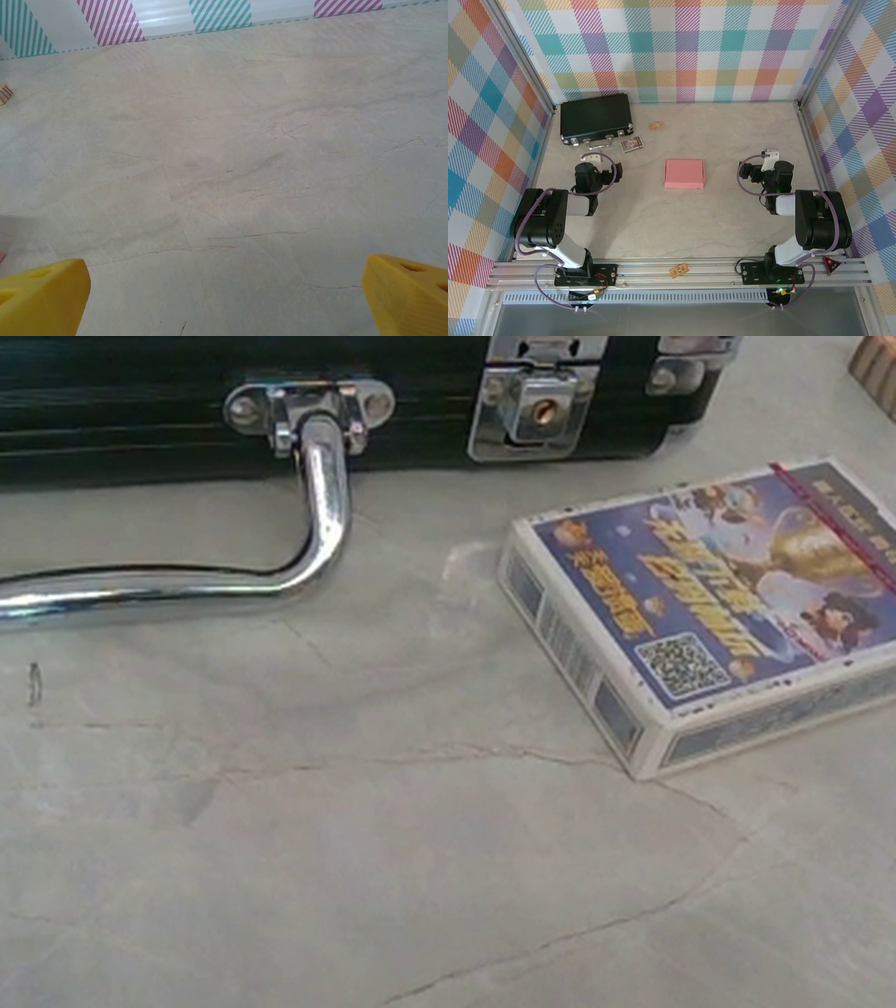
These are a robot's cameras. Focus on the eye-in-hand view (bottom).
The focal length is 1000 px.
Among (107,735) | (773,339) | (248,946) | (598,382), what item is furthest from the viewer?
(773,339)

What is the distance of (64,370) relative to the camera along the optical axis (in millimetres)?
191

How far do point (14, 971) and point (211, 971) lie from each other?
0.101 ft

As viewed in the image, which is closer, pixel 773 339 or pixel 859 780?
pixel 859 780

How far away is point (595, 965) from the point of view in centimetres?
16.6

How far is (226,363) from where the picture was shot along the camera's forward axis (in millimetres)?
200

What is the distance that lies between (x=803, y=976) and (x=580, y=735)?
60mm

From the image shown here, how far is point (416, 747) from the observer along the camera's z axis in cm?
19.1

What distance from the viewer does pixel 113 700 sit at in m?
0.186

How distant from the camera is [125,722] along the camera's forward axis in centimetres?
18.3

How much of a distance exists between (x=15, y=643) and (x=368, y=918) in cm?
9.0

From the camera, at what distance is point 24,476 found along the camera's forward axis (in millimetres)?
208

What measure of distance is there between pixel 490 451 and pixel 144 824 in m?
0.119

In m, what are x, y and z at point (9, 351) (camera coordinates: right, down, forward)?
(-0.082, -0.060, 0.185)

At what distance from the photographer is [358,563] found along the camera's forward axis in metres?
0.222

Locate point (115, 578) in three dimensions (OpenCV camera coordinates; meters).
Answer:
(-0.066, -0.018, 0.195)

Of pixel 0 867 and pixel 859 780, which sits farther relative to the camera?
pixel 859 780

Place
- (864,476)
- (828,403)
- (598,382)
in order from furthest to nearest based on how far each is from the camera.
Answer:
(828,403)
(864,476)
(598,382)

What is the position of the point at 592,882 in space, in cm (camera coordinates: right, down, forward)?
(2.6, 3.8, 17.7)

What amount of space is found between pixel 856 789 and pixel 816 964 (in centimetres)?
4.3

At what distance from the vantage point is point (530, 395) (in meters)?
0.223

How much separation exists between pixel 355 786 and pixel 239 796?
0.021 m

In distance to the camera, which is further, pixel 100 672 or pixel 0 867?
pixel 100 672
